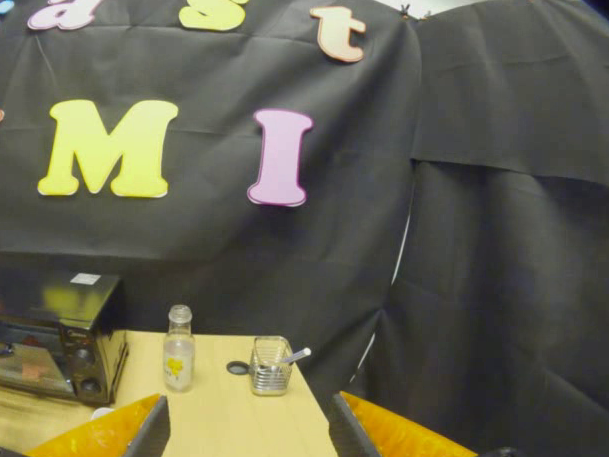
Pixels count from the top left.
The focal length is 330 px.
[request] Give the depth of the spot at (303,401) relative to the camera.
[reply] It's about 0.535 m away.
[request] Would you say the spot at (349,351) is behind the spot at (476,365), depth-wise, from the camera's view?
[reply] Yes
[request] please estimate depth for the spot at (284,365)
[reply] Around 0.546 m.
[request] At what distance from the camera does the spot at (225,98) appear?
[reply] 0.765 m.
[request] Range to the spot at (333,228)?
[reply] It's roughly 0.894 m from the lens.
[request] Distance of the spot at (429,146) from the lens?
[reply] 0.863 m.
